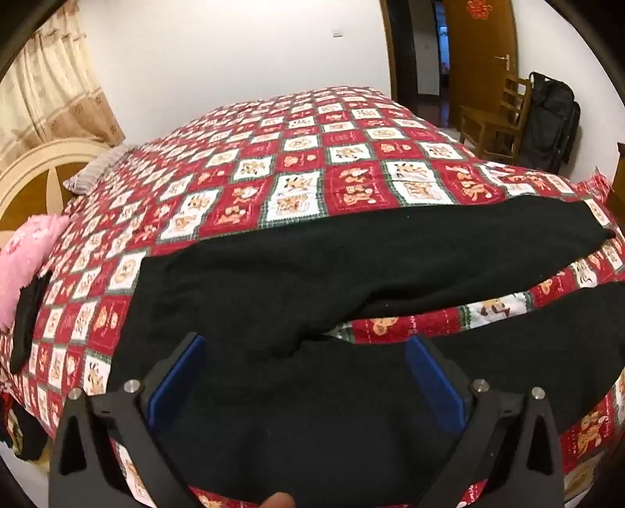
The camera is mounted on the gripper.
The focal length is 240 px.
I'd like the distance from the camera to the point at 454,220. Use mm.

about 250 millimeters

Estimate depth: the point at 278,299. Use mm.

about 223 millimeters

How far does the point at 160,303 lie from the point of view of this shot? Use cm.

about 24.7 centimeters

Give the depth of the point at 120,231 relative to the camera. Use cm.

about 43.1 centimeters

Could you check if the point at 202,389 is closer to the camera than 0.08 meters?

no

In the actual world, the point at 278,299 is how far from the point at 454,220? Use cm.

about 22.8 centimeters

